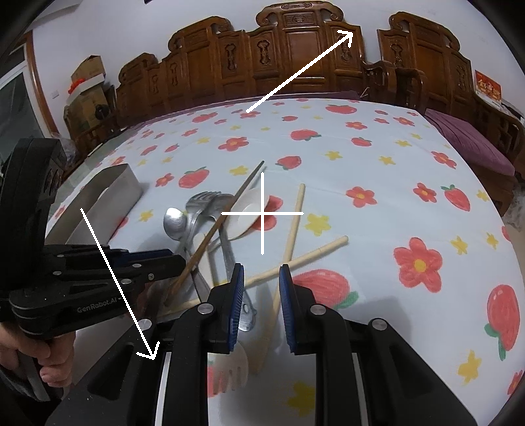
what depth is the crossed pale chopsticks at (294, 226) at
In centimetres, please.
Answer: Looks like 19.1 cm.
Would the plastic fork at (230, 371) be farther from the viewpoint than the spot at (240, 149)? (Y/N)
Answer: N.
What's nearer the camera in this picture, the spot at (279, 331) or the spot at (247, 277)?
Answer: The spot at (279, 331), it seems.
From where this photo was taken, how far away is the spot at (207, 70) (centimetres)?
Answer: I'd estimate 105.4 cm.
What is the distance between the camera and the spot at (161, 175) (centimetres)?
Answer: Its depth is about 31.8 cm.
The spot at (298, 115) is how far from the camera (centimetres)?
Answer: The spot at (298, 115) sits about 40.0 cm away.
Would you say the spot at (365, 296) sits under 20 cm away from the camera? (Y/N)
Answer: Y.
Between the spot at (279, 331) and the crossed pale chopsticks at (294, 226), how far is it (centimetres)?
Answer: 9.9 cm
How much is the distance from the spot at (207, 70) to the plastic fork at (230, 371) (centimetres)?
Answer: I'd say 150.4 cm.
